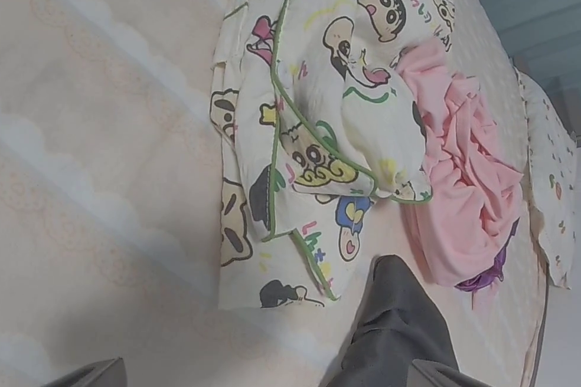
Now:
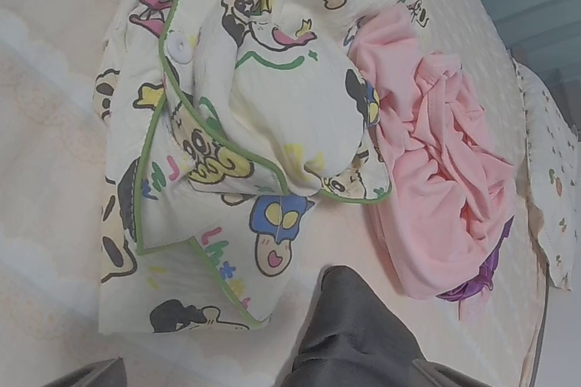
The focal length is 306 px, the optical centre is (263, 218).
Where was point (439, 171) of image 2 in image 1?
[462, 178]
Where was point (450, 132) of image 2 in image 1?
[470, 144]
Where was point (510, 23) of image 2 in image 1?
[512, 33]
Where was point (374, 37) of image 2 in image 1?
[416, 66]
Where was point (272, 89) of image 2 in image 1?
[370, 118]
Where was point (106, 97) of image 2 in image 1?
[227, 112]
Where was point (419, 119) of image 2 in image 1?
[448, 134]
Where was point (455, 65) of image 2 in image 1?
[475, 87]
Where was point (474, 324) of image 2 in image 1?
[484, 314]
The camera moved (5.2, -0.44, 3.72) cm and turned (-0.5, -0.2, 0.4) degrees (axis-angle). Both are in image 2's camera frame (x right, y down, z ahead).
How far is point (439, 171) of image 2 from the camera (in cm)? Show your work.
Match in image 1: (462, 178)
Lens distortion: too large to triangulate
Depth by eye ≈ 22.6 cm
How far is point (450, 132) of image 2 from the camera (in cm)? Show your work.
Match in image 1: (470, 144)
Lens distortion: too large to triangulate
Depth by eye ≈ 22.1 cm
